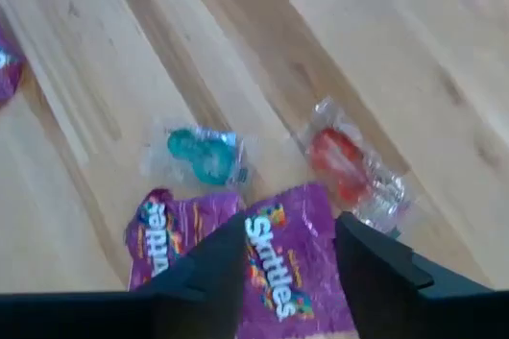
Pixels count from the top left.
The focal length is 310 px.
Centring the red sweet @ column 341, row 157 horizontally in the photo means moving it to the left.
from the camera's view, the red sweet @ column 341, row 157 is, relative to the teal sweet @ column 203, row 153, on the right.
